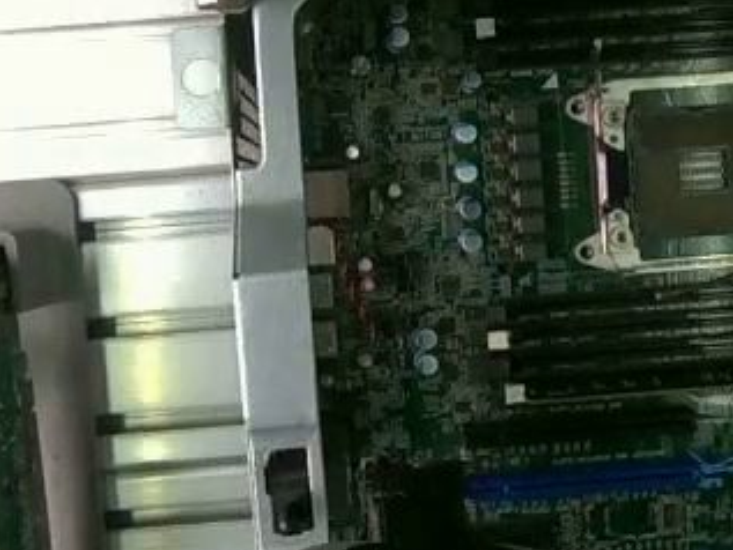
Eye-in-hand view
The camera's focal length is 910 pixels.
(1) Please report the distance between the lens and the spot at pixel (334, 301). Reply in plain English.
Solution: Approximately 34.8cm.
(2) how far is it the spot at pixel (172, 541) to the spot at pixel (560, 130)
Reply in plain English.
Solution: The distance is about 22.9cm.
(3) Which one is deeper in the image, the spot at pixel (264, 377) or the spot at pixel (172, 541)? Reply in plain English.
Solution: My answer is the spot at pixel (172, 541).
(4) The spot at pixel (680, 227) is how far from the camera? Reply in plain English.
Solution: It's about 35.3cm away.
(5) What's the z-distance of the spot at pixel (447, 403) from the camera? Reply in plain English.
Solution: It's about 35.9cm away.
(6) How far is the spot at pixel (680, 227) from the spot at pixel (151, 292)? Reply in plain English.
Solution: My estimate is 21.2cm.
